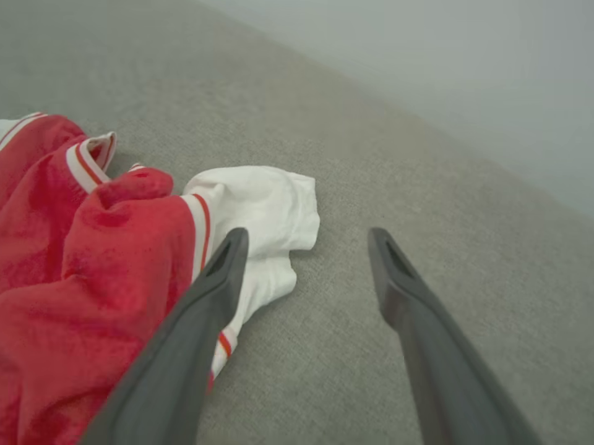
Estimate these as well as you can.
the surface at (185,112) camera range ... 26.3 centimetres
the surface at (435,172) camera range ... 28.0 centimetres
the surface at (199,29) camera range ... 35.8 centimetres
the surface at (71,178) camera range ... 18.1 centimetres
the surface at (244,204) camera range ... 19.5 centimetres
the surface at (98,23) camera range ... 32.6 centimetres
